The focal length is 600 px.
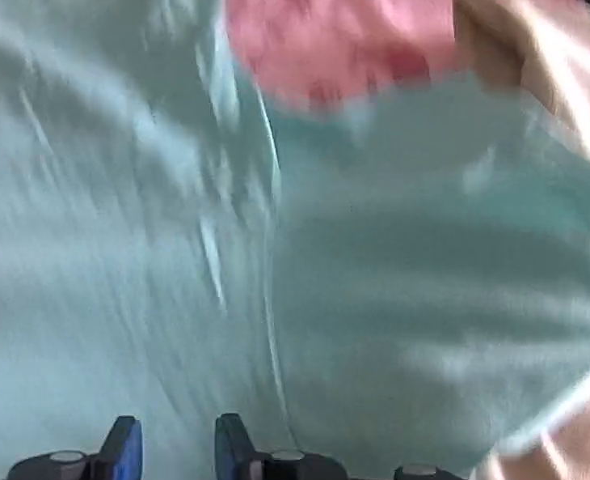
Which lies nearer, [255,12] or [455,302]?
[455,302]

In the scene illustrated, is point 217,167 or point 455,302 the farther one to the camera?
point 217,167

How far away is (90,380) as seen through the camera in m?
0.187

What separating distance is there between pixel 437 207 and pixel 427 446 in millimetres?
73

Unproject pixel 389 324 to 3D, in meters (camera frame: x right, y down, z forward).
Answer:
(0.029, 0.025, 0.180)

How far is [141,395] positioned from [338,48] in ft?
0.602

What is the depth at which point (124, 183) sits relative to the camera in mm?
232

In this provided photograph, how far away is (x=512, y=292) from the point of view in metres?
0.170

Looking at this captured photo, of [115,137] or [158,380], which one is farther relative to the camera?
[115,137]

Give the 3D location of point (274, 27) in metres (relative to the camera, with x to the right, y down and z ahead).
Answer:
(-0.007, -0.106, 0.289)

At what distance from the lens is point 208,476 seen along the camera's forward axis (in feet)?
0.560

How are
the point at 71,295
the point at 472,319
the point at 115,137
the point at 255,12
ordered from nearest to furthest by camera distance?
the point at 472,319, the point at 71,295, the point at 115,137, the point at 255,12

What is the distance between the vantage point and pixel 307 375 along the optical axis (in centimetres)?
18.4

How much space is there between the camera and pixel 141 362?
19.1 centimetres

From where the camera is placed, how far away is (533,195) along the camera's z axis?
179 millimetres

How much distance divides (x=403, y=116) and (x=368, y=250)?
6.0 cm

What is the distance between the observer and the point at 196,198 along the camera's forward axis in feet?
0.735

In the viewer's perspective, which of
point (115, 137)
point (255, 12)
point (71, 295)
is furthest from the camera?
point (255, 12)

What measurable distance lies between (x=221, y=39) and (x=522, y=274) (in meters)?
0.179

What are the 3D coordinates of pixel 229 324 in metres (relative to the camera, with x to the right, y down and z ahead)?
(-0.021, 0.028, 0.196)

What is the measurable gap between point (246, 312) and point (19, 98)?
6.44 inches

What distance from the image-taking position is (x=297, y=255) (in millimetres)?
204

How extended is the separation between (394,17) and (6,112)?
0.197 metres
